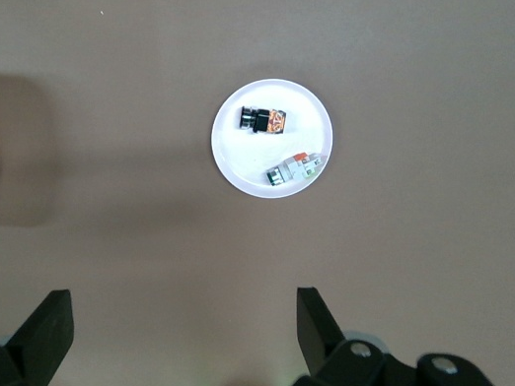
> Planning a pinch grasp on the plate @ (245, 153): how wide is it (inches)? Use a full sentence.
The plate @ (245, 153) is approximately 7.1 inches in width.
